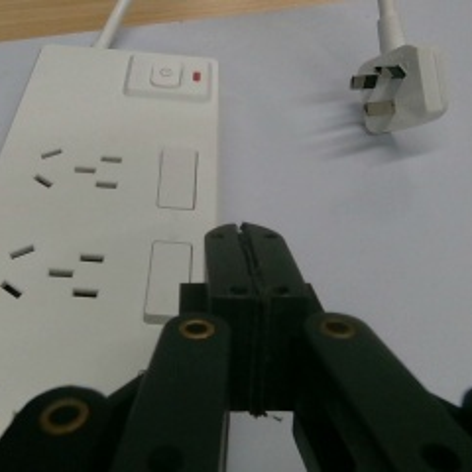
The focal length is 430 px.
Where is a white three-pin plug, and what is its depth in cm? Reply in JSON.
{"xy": [400, 89], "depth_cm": 19.7}
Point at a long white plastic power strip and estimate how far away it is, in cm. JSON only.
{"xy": [73, 244], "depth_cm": 14.7}
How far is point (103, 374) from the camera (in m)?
0.12
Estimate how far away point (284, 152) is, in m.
0.21
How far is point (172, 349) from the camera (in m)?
0.07
